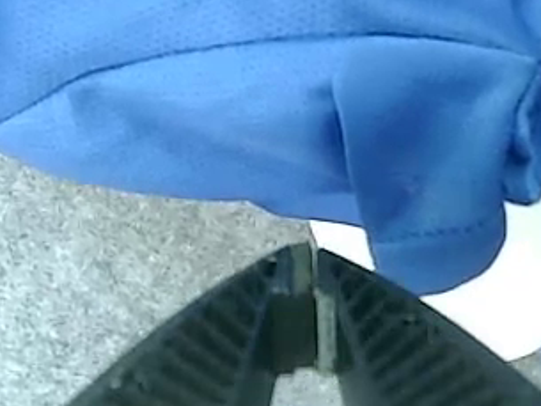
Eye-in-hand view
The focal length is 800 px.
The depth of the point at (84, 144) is 150 millimeters.
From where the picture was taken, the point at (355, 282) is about 126 millimeters away.
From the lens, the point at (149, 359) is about 104 millimeters away.
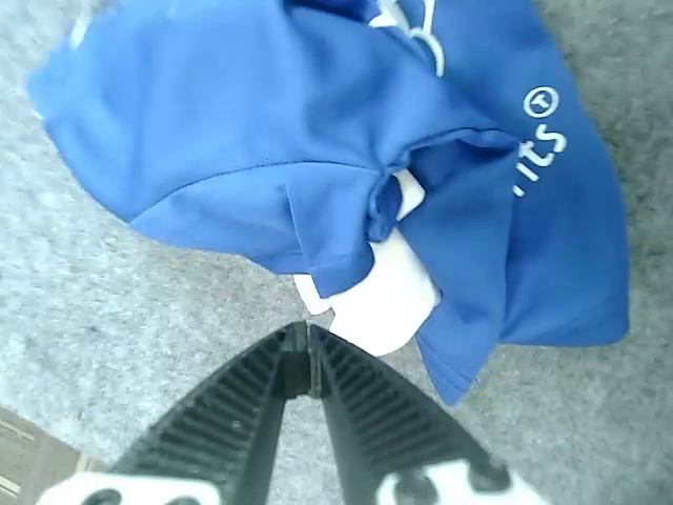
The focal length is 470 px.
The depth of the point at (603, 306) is 196 millimeters.
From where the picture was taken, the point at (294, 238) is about 174 millimeters away.
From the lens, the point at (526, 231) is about 210 millimeters away.
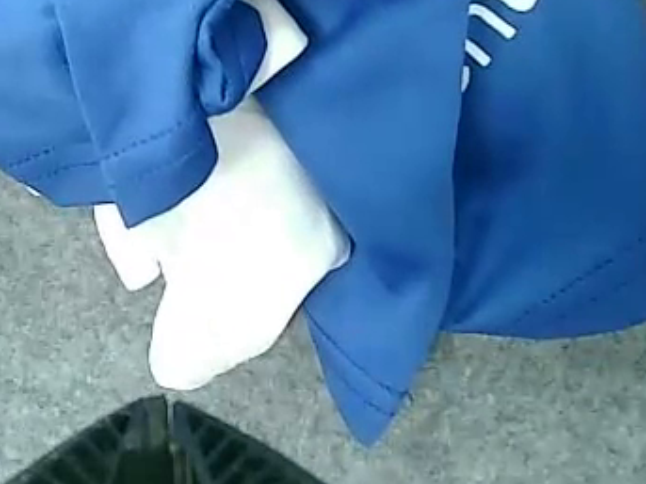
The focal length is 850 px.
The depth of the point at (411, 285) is 212 millimeters.
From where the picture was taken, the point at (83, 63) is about 165 millimeters away.
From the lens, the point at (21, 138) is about 190 millimeters away.
